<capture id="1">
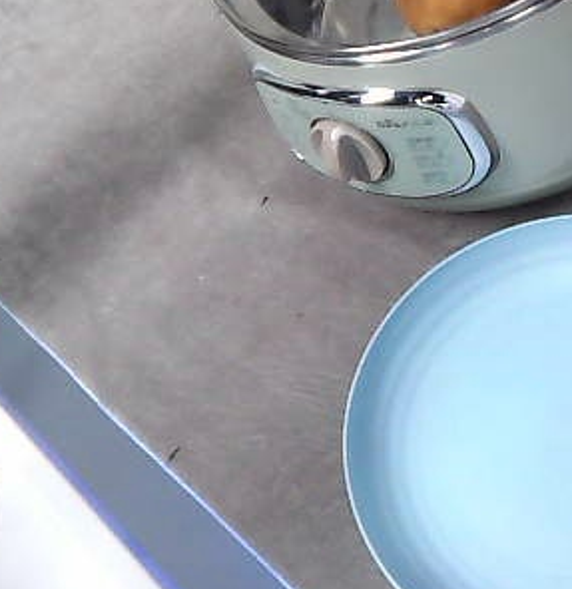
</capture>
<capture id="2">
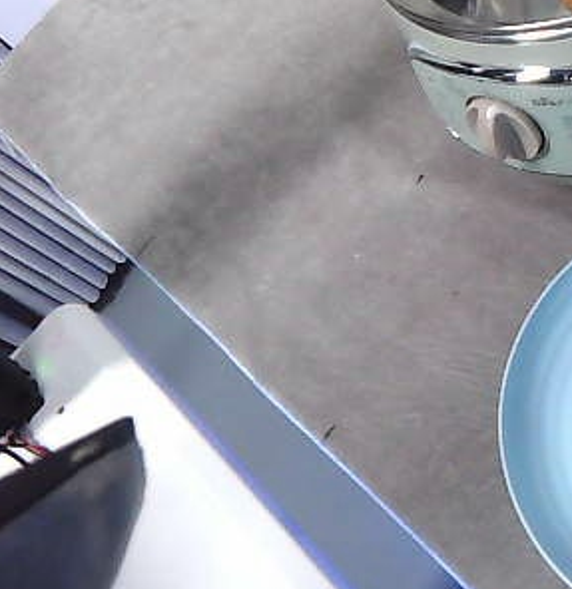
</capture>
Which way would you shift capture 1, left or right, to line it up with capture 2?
right
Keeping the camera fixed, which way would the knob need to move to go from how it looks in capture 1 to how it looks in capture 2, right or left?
right
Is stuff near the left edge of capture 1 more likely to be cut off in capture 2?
no
